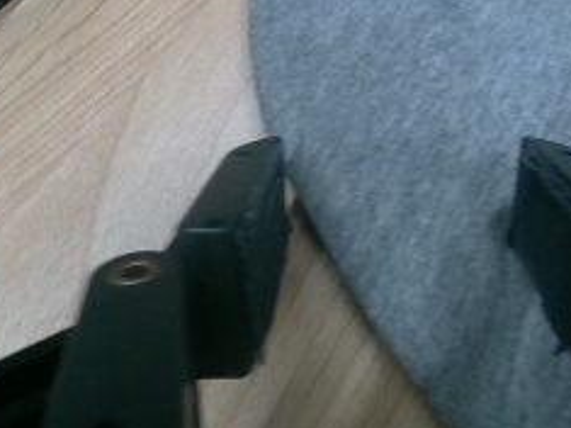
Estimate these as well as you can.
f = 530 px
### Which one's nearer, the point at (278, 319) or the point at (3, 100)?
the point at (278, 319)

### Which one's nearer, the point at (246, 373) or the point at (363, 353)?
the point at (246, 373)

### Check: the point at (399, 161) nearer than 60 mm to camera?
nope

